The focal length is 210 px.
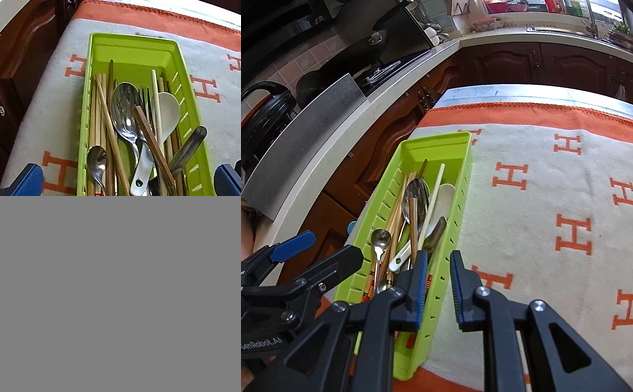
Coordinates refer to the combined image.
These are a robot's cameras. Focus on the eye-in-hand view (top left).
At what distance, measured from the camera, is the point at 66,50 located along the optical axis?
301 millimetres

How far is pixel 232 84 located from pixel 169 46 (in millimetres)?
125

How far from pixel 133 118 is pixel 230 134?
0.443ft

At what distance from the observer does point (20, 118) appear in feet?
1.217

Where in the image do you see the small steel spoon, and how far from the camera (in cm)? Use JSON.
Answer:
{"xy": [97, 160], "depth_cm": 18.6}

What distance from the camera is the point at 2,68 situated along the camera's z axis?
29.0cm

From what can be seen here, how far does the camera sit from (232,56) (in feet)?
1.153

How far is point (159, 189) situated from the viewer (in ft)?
0.587

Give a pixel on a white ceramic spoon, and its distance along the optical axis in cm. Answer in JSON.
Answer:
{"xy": [167, 111], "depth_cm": 23.0}

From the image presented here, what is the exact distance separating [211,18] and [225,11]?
9.8cm

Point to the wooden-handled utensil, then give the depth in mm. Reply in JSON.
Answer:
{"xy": [153, 144], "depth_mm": 193}

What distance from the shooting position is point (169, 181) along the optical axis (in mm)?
175

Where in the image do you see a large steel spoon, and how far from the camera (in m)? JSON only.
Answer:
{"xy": [125, 111], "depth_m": 0.222}

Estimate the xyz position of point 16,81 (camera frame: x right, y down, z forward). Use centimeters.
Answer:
(-18.4, -3.2, 34.3)

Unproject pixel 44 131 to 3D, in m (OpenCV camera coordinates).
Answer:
(-0.084, 0.036, 0.220)

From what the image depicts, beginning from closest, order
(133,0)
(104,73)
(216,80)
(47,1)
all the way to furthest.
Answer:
(104,73), (216,80), (47,1), (133,0)

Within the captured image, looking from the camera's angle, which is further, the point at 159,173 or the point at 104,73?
the point at 104,73

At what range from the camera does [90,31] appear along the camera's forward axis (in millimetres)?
333

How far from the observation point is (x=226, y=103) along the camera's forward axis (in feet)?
0.913

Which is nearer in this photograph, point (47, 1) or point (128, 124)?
point (128, 124)

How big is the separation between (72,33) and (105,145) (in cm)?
19.9
